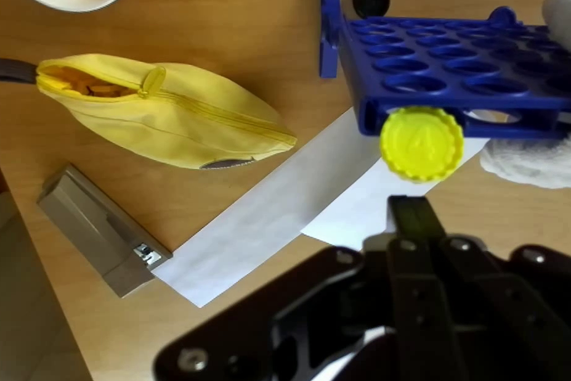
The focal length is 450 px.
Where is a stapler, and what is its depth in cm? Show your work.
Pixel: (101, 226)
Opposite edges: (45, 184), (150, 280)
Size in pixels = √((150 - 45)² + (280 - 184)²) = 142 px
Actual size ≈ 13.4 cm
Depth = focal length · actual size / size in pixels = 450 · 13.4 / 142 = 42.5 cm
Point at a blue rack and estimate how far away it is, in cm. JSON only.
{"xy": [455, 83], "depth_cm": 19.5}
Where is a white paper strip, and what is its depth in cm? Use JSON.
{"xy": [276, 211], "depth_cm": 47.2}
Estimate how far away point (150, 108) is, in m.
0.372
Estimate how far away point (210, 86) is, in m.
0.380
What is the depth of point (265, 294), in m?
0.105
